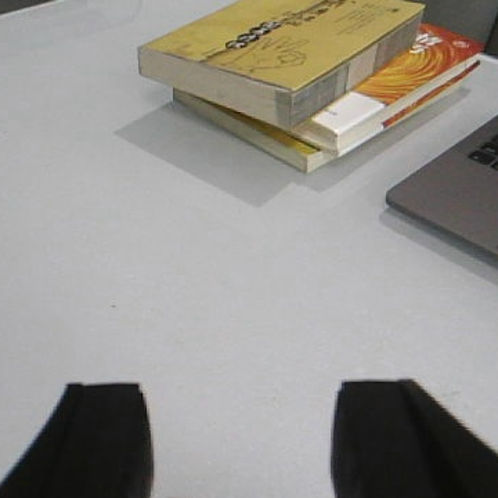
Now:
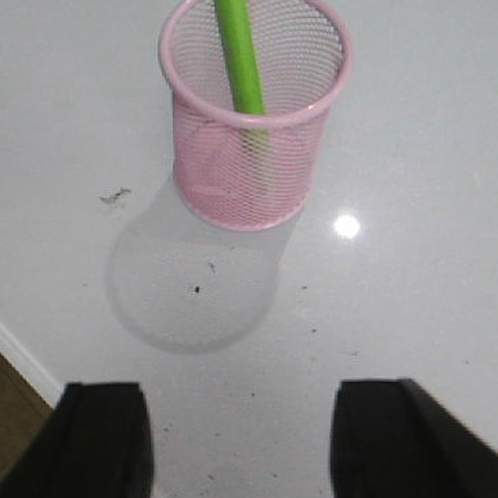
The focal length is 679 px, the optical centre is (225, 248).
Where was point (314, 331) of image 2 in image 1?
out of view
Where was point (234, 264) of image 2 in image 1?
out of view
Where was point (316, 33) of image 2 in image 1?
out of view
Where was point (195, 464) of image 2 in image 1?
out of view
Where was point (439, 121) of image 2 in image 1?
out of view
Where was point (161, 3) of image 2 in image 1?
hidden
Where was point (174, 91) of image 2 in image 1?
out of view
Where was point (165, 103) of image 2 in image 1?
out of view
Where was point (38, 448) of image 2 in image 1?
on the gripper
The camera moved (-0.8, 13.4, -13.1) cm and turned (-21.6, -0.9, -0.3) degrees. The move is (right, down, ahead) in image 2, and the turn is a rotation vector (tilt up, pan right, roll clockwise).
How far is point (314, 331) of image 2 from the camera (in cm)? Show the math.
Match in image 1: out of view, so can't triangulate
Estimated depth ≈ 35.1 cm
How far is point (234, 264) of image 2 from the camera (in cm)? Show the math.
Match in image 1: out of view, so can't triangulate
Estimated depth ≈ 36.8 cm
